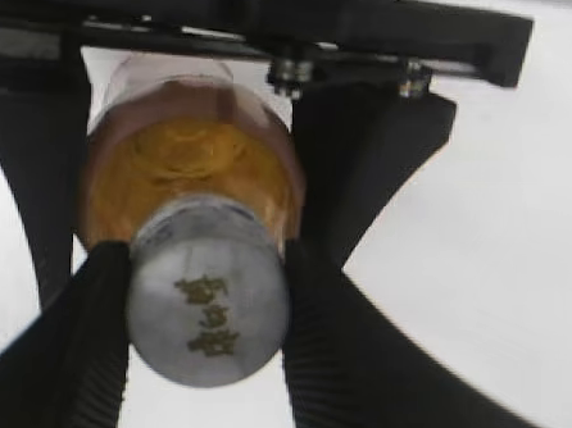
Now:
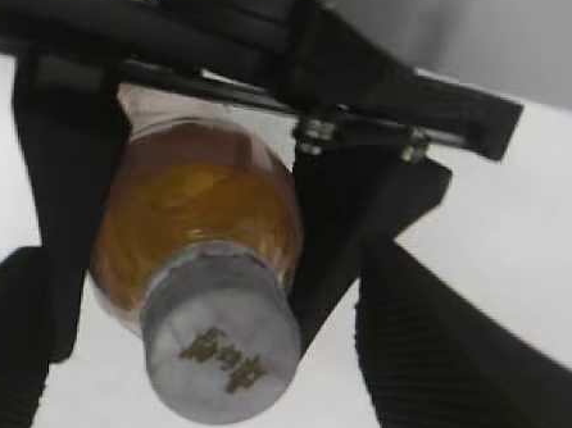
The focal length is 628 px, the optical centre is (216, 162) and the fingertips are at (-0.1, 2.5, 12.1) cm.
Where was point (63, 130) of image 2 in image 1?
[24, 97]
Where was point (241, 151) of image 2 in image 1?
[224, 105]
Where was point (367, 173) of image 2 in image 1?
[364, 117]
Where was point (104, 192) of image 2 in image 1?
[77, 158]
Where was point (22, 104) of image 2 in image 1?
out of view
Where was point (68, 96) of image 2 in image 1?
[27, 64]
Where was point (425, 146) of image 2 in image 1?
[425, 79]
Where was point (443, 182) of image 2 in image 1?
[448, 117]
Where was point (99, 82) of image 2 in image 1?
[58, 48]
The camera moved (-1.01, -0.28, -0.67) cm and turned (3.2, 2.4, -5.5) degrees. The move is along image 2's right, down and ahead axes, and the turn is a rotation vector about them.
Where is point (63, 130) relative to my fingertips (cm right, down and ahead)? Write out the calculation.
Match in image 1: (24, 97)
Lens distortion: small
Corrected for the turn = (24, 97) rotated by (-3.2, -2.4, 5.5) degrees = (1, 112)
Disparity in x = 1 − 63 = -62 px
Pixels from centre = 1 − 216 = -215 px
Depth = (focal length × move right − pixels from centre × move ahead) ÷ disparity = (628 × (-1.01) − (-215) × (-0.67)) ÷ (-62) = (-634.28 − 144.05) ÷ (-62) = -778.33 ÷ (-62) = 12.6 cm
Right of the camera = (x − centre x) × depth ÷ focal length = (63 − 216) × 12.6 ÷ 628 = -3.1 cm
Down from the camera = (y − centre y) × depth ÷ focal length = (130 − 162) × 12.6 ÷ 628 = -0.6 cm
Offset = (right, down, depth) − fingertips = (-3.1, -0.6, 12.6) − (-0.1, 2.5, 12.1) = (-3.0, -3.1, 0.5) cm
Between the fingers? no
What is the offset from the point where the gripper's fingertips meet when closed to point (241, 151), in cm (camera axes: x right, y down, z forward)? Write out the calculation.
Match in image 1: (224, 105)
Lens distortion: small
Corrected for the turn = (224, 105) rotated by (-3.2, -2.4, 5.5) degrees = (201, 140)
Disparity in x = 201 − 241 = -40 px
Pixels from centre = 201 − 216 = -15 px
Depth = (focal length × move right − pixels from centre × move ahead) ÷ disparity = (628 × (-1.01) − (-15) × (-0.67)) ÷ (-40) = (-634.28 − 10.05) ÷ (-40) = -644.33 ÷ (-40) = 16.1 cm
Right of the camera = (x − centre x) × depth ÷ focal length = (241 − 216) × 16.1 ÷ 628 = 0.6 cm
Down from the camera = (y − centre y) × depth ÷ focal length = (151 − 162) × 16.1 ÷ 628 = -0.3 cm
Offset = (right, down, depth) − fingertips = (0.6, -0.3, 16.1) − (-0.1, 2.5, 12.1) = (0.7, -2.8, 4.0) cm
Between the fingers? no
